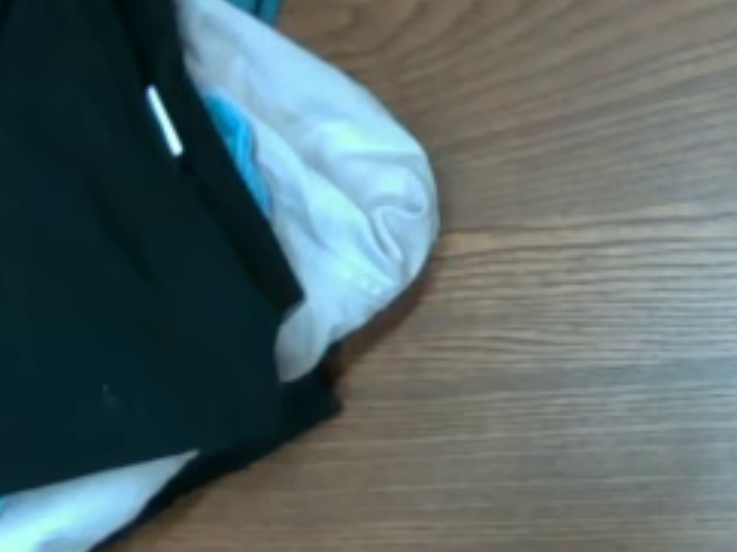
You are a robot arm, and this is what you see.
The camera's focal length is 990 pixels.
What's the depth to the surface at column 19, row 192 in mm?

around 374 mm

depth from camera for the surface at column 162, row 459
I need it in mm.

around 411 mm

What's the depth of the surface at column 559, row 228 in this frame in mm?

around 461 mm

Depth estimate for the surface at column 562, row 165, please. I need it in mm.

around 466 mm

